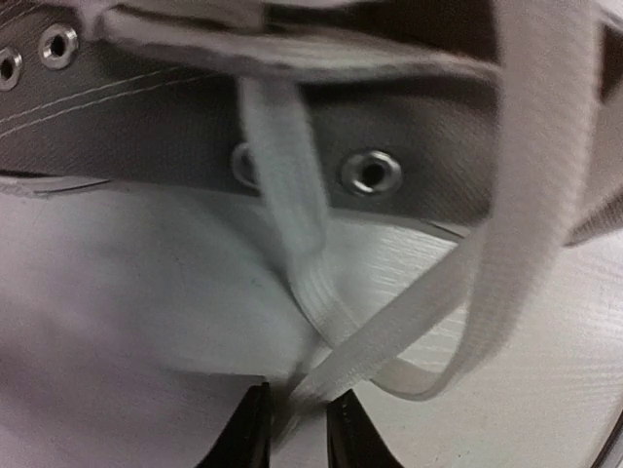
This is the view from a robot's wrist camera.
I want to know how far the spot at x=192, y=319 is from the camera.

9.4 cm

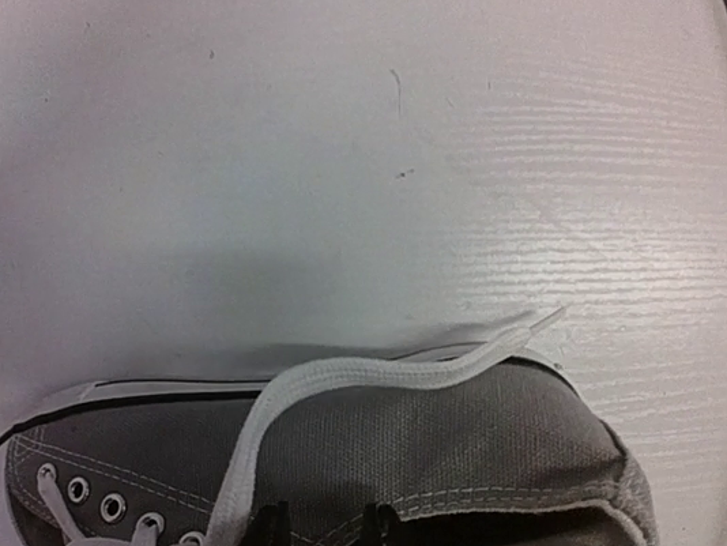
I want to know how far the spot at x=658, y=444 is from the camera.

13.9 cm

